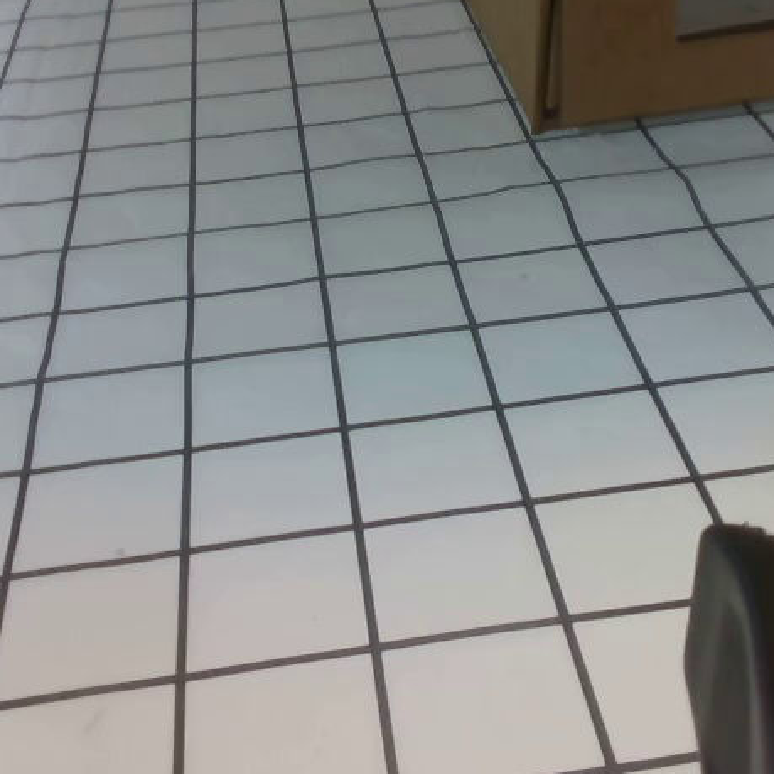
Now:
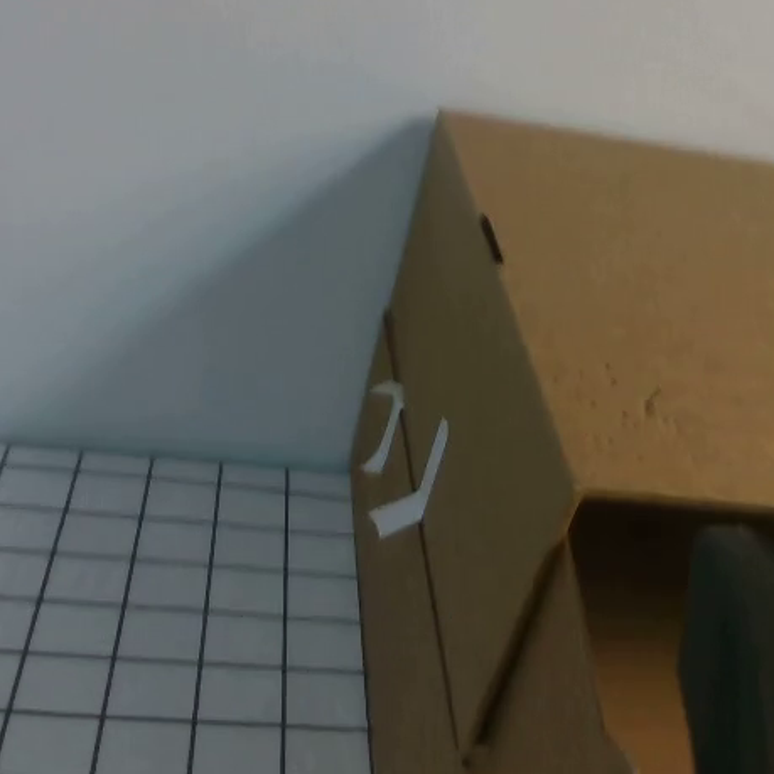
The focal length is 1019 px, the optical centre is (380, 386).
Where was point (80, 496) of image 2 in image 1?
out of view
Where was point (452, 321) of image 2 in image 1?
out of view
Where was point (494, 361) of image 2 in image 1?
out of view
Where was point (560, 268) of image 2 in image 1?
out of view
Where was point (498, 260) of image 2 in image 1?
out of view
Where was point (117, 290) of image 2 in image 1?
out of view
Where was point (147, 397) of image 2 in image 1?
out of view
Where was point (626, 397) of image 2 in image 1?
out of view
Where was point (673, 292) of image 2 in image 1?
out of view
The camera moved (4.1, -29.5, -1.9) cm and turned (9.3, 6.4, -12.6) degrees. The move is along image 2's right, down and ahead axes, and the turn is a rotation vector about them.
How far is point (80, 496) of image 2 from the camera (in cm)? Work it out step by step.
Match in image 1: out of view, so can't triangulate
Estimated depth ≈ 68.9 cm
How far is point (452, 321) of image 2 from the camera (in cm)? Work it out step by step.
Match in image 1: out of view, so can't triangulate
Estimated depth ≈ 47.9 cm
